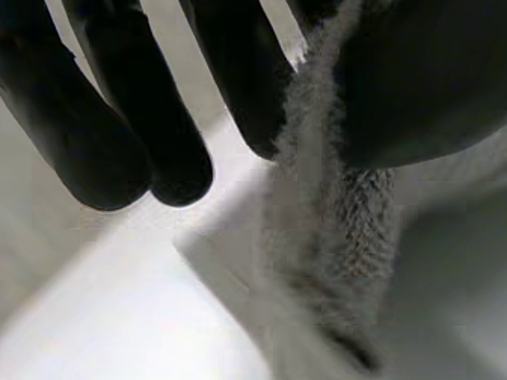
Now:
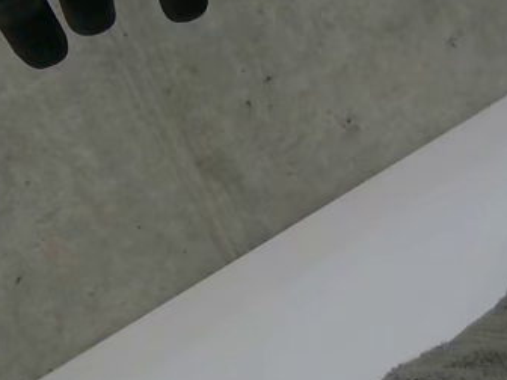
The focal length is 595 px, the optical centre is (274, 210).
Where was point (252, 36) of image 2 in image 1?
out of view
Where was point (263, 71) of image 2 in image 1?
out of view
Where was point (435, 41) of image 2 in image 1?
out of view
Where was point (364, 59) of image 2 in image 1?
out of view
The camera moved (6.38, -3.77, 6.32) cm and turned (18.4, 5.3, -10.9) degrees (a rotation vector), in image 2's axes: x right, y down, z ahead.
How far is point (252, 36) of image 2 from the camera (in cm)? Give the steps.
Match in image 1: out of view, so can't triangulate
Depth by eye ~ 68.8 cm
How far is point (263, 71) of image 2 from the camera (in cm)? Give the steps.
Match in image 1: out of view, so can't triangulate
Depth by eye ~ 69.5 cm
